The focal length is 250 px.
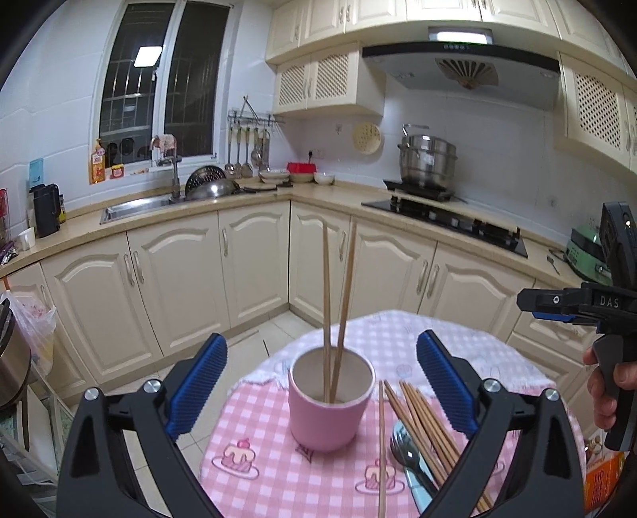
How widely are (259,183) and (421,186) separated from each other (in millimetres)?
1051

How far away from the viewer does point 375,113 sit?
1.294 meters

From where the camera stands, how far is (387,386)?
0.312m

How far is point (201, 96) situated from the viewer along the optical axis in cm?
122.6

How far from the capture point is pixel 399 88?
1194 mm

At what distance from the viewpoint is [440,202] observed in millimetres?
936

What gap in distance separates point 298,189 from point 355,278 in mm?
667

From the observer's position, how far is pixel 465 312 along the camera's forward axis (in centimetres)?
81.2

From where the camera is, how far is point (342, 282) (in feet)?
4.019

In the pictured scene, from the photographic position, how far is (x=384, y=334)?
0.422 meters

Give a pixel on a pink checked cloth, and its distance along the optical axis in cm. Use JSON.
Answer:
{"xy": [279, 434], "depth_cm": 23.9}

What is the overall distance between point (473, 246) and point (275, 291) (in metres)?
1.127

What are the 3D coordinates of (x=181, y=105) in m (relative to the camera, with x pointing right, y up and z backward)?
(-0.921, 1.058, -1.160)

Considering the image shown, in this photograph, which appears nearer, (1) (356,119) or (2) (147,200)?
(2) (147,200)

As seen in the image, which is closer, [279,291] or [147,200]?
[147,200]

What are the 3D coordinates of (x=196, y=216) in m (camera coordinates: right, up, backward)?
(-0.537, 0.216, -0.941)

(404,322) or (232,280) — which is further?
(232,280)

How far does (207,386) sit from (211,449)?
8.27 inches

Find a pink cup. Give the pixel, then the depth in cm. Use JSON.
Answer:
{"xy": [329, 411], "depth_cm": 17.9}
